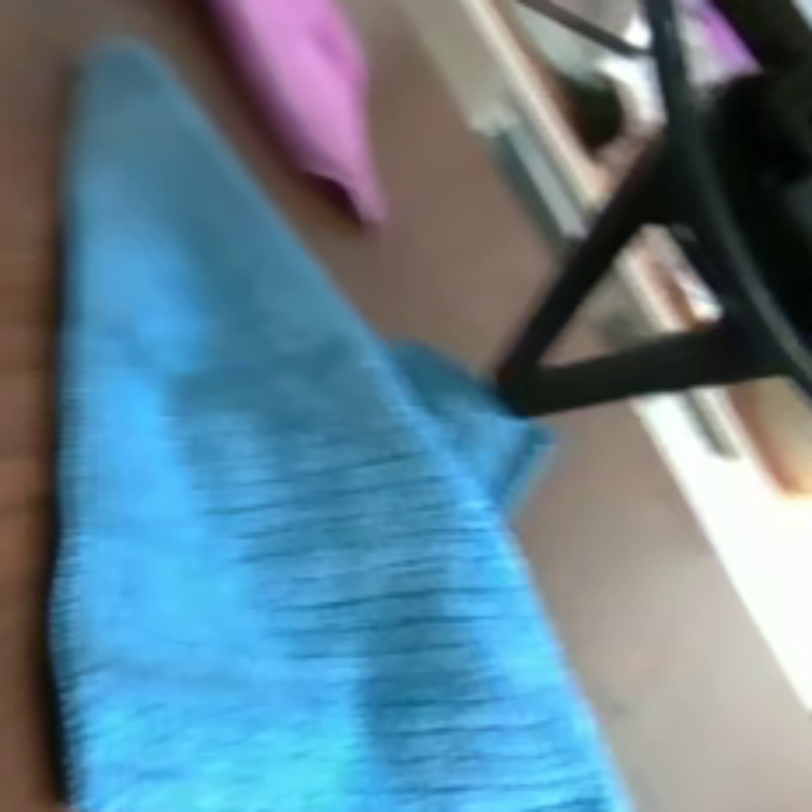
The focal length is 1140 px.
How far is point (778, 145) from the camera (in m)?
0.248
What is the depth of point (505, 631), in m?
0.300
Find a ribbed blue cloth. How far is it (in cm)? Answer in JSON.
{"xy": [337, 754], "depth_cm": 29.5}
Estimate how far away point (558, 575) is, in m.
0.589
